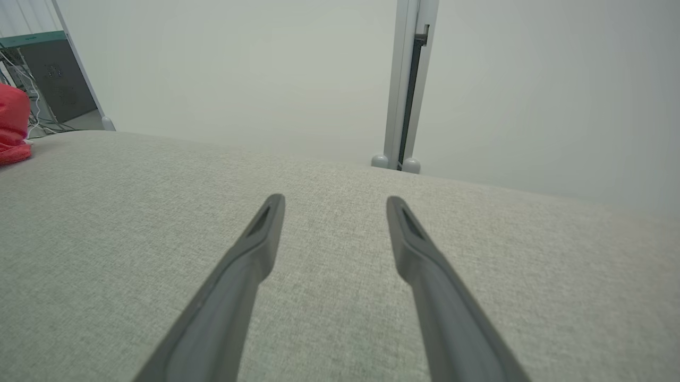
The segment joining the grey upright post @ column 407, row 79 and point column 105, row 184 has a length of 19 inches.
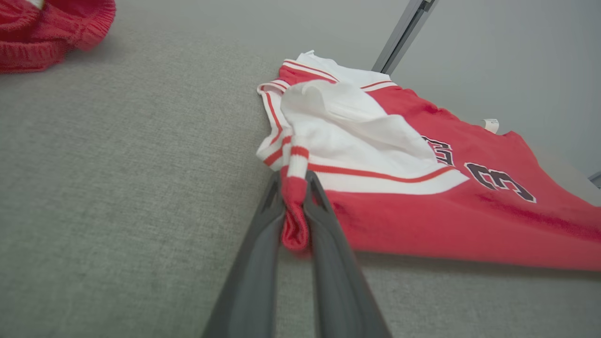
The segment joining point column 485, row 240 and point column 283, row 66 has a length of 10 inches.
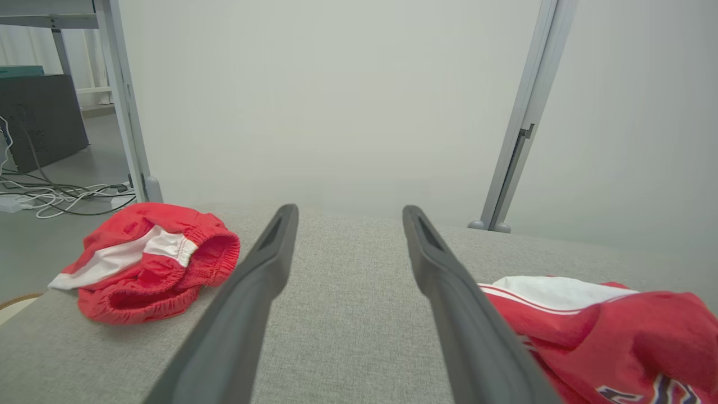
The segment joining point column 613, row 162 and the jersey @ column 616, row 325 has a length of 27 inches.
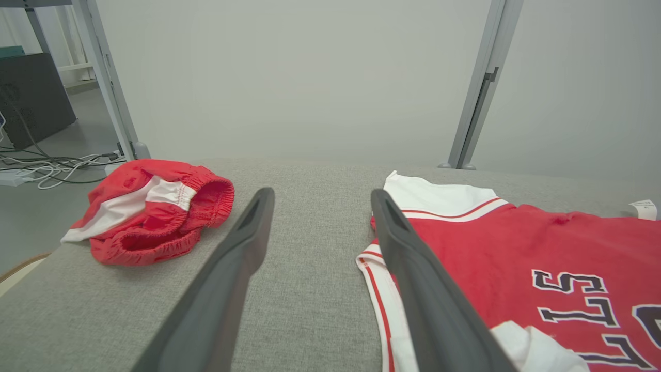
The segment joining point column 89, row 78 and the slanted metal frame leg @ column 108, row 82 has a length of 108 inches.
